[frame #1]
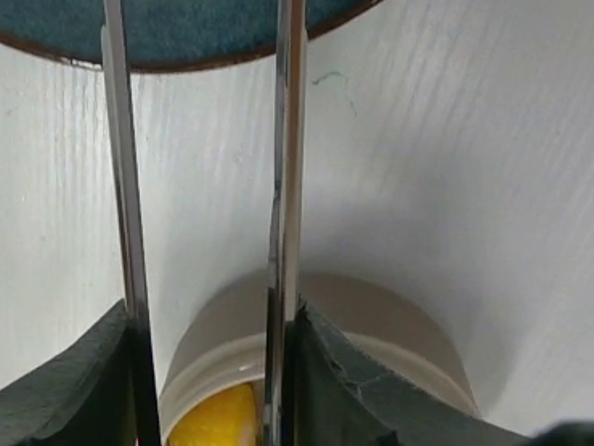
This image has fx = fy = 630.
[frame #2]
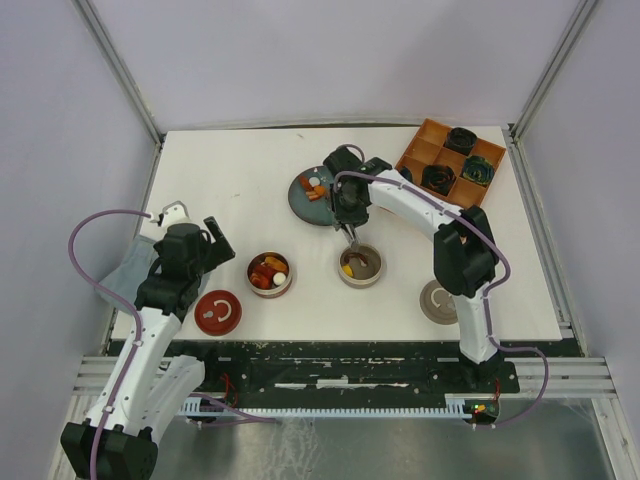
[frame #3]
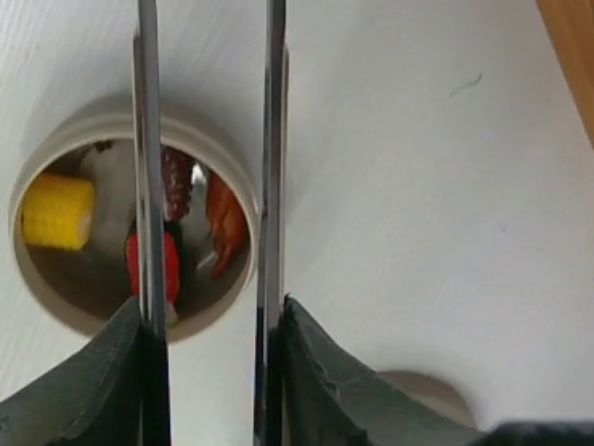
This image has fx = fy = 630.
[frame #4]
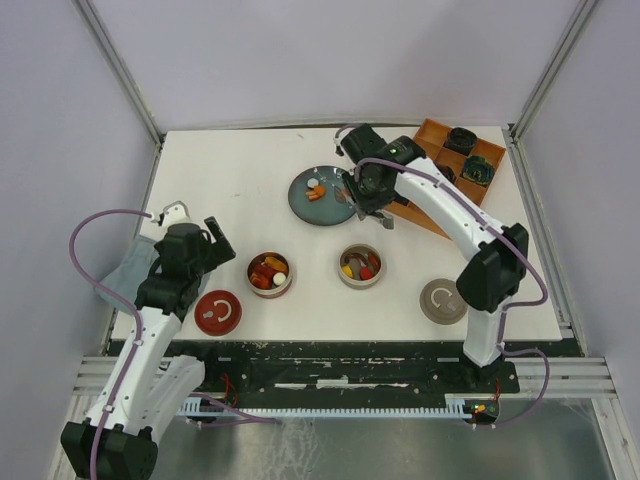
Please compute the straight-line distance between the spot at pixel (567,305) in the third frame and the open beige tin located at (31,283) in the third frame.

I'd say 296 mm.

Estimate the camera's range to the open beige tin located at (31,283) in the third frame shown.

It's about 278 mm away.

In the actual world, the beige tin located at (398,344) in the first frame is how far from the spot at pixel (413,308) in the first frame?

Approximately 32 mm.

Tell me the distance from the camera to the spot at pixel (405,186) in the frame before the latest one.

The camera is 333 mm from the spot at pixel (405,186) in the frame before the latest one.

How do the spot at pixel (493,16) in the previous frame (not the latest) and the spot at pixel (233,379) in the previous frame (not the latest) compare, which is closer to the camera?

Looks like the spot at pixel (493,16) in the previous frame (not the latest).

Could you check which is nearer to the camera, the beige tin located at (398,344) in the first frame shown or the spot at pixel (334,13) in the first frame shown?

It's the spot at pixel (334,13) in the first frame shown.

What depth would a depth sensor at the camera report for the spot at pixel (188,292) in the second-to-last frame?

Roughly 321 mm from the viewpoint.

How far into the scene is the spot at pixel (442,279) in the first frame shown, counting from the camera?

Its depth is about 232 mm.

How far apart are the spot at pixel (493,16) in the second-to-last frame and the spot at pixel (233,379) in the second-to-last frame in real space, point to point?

Approximately 241 mm.

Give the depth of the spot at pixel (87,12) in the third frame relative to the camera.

The spot at pixel (87,12) in the third frame sits about 275 mm away.

